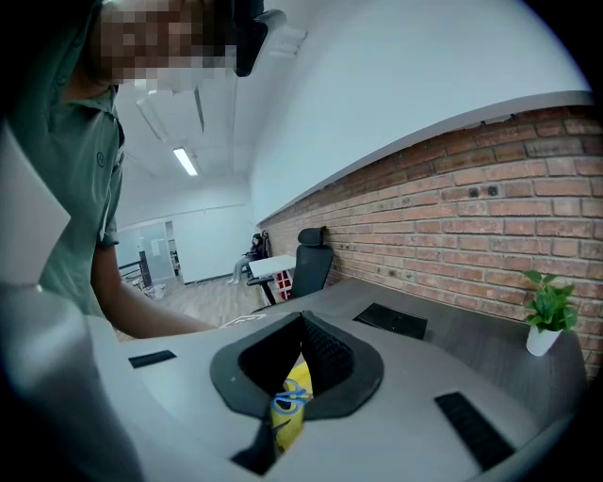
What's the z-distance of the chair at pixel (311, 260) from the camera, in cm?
About 112 centimetres
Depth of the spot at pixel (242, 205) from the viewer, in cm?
About 369 centimetres
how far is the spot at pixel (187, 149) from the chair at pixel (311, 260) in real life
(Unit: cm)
About 303 centimetres
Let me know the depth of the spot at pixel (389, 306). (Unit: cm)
About 53 centimetres
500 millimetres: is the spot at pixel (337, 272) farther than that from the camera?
Yes
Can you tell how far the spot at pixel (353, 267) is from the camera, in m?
About 0.90 metres
